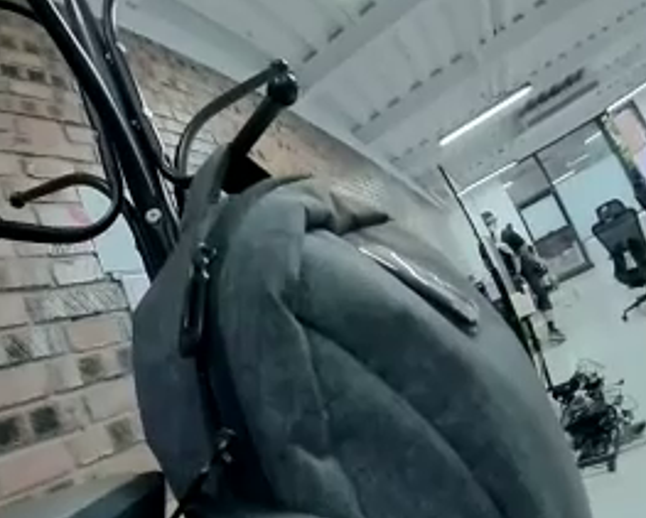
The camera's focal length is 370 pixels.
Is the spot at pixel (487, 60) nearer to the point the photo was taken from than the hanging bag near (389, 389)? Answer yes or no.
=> no
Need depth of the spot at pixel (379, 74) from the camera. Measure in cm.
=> The depth is 313.6 centimeters.
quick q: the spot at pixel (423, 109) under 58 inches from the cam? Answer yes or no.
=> no
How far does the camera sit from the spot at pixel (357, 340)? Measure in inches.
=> Roughly 4.5 inches.
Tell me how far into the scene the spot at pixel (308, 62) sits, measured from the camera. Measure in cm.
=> It's 254.5 centimeters away.
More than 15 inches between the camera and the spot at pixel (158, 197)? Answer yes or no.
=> no
